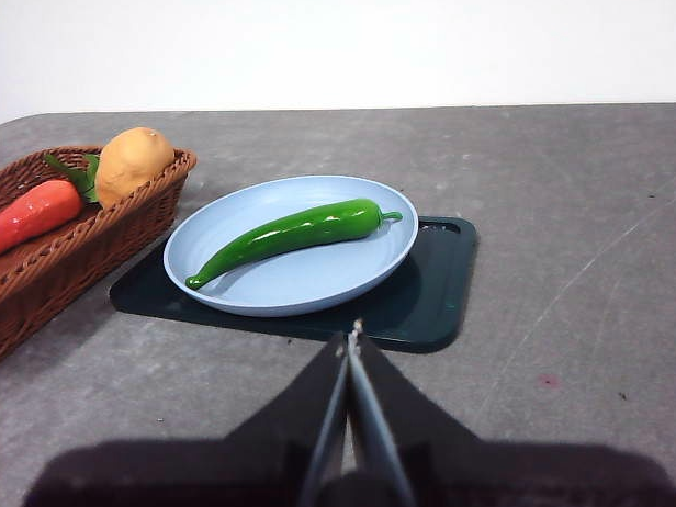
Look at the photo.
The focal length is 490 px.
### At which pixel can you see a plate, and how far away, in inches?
x=263, y=290, 14.4 inches

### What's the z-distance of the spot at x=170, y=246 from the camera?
~15.3 inches

